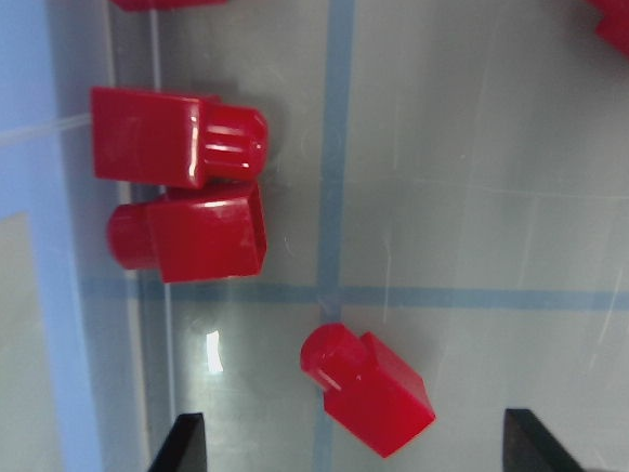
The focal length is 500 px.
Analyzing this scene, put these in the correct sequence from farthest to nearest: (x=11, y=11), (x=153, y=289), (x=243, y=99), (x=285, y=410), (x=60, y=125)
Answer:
(x=285, y=410) → (x=153, y=289) → (x=243, y=99) → (x=60, y=125) → (x=11, y=11)

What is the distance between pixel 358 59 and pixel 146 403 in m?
0.19

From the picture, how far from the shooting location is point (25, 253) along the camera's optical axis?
0.16 m

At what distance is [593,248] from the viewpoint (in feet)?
0.75

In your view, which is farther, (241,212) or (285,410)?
(285,410)

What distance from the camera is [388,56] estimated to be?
19.8cm

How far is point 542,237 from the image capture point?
0.740 feet

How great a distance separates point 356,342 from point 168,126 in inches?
4.47

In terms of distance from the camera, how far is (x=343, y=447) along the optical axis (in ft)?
0.85

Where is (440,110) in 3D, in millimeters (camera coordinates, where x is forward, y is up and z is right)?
(206, 51, 51)

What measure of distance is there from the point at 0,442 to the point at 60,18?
13.6cm

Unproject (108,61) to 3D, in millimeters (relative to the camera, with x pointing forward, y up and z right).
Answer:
(193, 67, -79)

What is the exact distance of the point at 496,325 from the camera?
23.9cm

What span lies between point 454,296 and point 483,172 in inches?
2.30

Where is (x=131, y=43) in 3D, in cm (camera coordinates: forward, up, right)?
(19.3, 7.4, -7.0)

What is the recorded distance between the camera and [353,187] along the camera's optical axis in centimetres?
21.5

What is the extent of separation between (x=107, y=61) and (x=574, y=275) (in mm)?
220

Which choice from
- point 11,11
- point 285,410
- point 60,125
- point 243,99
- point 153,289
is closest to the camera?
point 11,11

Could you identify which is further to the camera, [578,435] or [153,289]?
[578,435]

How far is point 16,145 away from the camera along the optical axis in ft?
0.52

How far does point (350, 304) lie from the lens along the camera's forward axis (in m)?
0.23

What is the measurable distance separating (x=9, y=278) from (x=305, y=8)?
140 millimetres

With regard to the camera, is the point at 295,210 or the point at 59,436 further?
the point at 295,210
